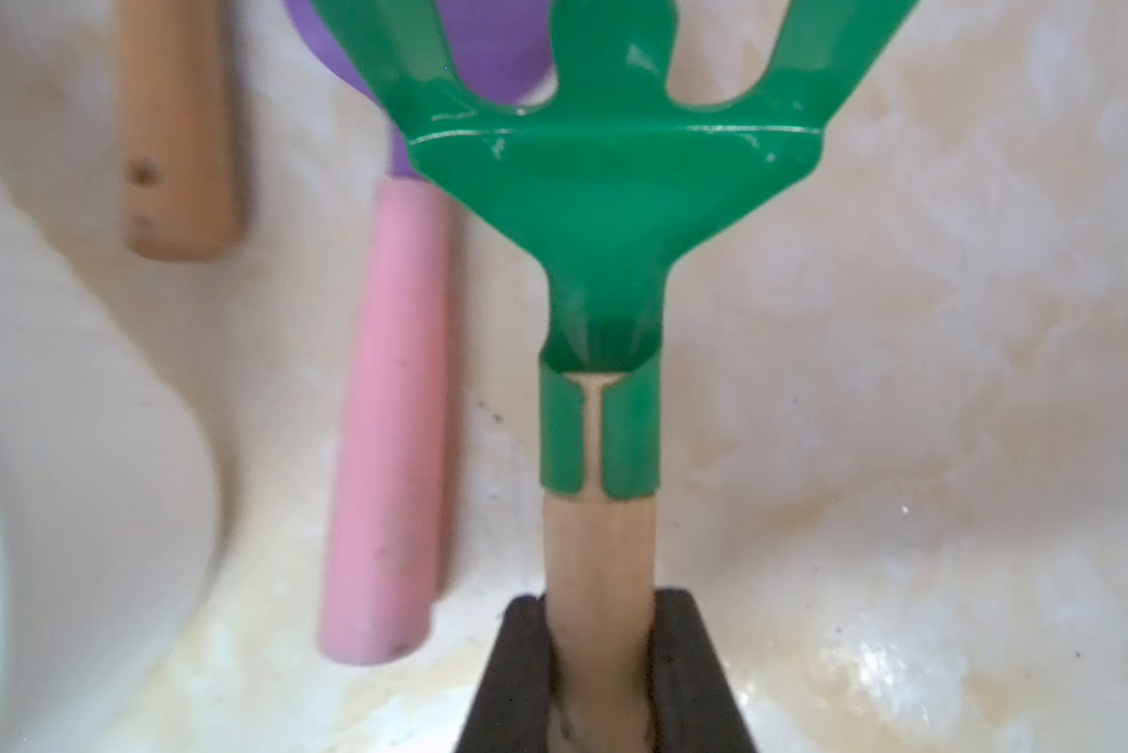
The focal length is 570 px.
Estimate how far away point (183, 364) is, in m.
0.154
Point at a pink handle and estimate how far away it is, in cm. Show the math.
Location: (383, 555)
Edge pixels: (343, 417), (445, 428)
Span in the image = sqrt((445 - 343)**2 + (428 - 417)**2) = 103 px
Real span ~ 2.4 cm
Distance from the camera = focal length * real span / span in the image = 570 * 2.4 / 103 = 13.3 cm
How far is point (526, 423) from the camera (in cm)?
14.7
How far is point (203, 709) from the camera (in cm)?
14.8
